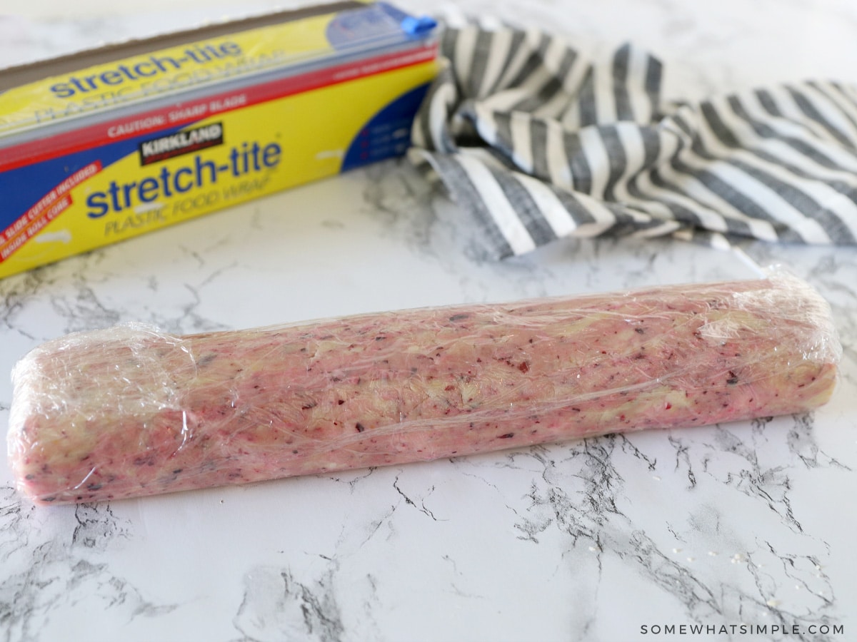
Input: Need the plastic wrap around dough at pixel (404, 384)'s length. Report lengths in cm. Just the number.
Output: 32.0
